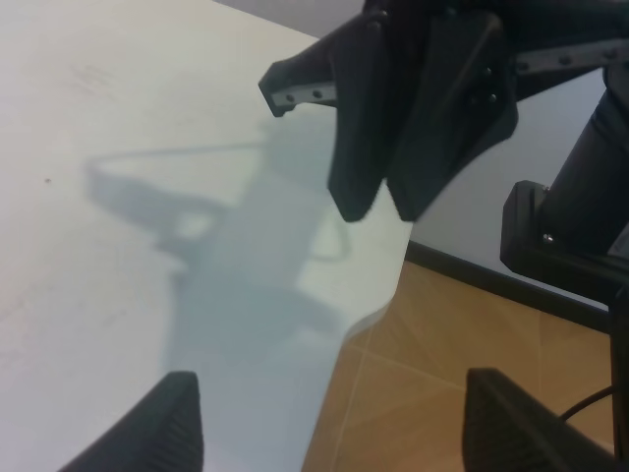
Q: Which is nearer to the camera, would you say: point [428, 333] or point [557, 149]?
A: point [557, 149]
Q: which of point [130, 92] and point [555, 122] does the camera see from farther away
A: point [555, 122]
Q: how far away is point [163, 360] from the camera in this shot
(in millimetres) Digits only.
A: 325
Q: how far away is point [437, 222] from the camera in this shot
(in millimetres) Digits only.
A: 1251
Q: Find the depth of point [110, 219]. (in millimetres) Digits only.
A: 386
